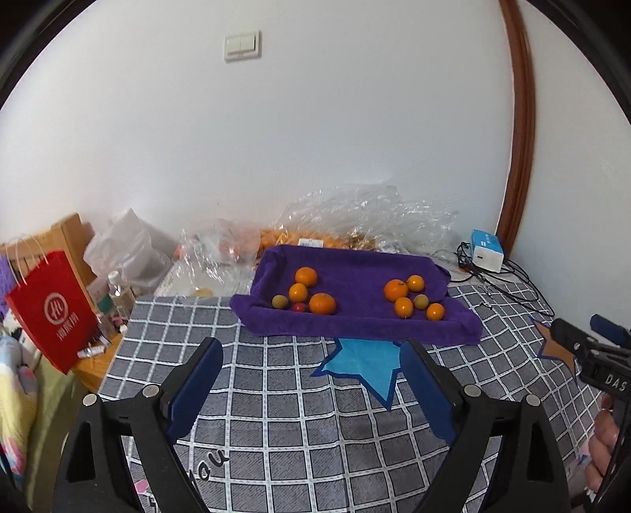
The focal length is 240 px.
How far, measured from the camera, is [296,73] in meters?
0.419

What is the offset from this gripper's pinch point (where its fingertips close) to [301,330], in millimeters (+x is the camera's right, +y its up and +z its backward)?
(-14, -48, -214)

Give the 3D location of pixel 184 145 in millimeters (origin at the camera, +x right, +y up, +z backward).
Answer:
(-325, 329, -496)

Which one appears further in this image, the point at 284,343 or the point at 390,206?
the point at 390,206

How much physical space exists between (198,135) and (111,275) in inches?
15.51

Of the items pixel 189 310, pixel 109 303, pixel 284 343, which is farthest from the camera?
pixel 109 303

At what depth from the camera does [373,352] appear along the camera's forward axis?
32.7 cm

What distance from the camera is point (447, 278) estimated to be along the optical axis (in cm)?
46.9

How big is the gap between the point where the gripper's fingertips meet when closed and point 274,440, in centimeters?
17.1

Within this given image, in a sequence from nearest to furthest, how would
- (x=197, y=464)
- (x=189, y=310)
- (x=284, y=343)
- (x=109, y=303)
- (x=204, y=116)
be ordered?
(x=197, y=464) → (x=284, y=343) → (x=189, y=310) → (x=204, y=116) → (x=109, y=303)

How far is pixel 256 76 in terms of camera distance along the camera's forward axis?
16.46 inches

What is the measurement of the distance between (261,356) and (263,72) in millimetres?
593

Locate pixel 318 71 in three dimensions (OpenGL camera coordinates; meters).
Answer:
(0.015, 0.469, -0.418)

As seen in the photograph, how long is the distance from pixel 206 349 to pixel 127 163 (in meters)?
0.722

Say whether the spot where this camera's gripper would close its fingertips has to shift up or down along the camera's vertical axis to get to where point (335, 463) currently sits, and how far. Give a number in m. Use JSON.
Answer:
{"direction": "down", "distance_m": 0.160}

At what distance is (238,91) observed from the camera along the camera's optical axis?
436mm

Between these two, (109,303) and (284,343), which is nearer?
(284,343)

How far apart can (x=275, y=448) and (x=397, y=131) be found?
66.1 centimetres

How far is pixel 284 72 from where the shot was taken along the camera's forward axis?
417 mm

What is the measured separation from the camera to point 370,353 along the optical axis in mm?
324

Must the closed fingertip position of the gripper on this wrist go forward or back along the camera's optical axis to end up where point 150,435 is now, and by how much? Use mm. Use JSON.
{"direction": "back", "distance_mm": 84}

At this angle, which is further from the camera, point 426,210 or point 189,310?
point 426,210

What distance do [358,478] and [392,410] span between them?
0.097 metres

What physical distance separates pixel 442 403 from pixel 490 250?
1.965ft

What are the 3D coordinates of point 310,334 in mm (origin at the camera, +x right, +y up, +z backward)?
(-1, -88, -346)

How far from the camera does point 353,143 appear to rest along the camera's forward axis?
51.9 centimetres

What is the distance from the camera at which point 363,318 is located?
334 millimetres
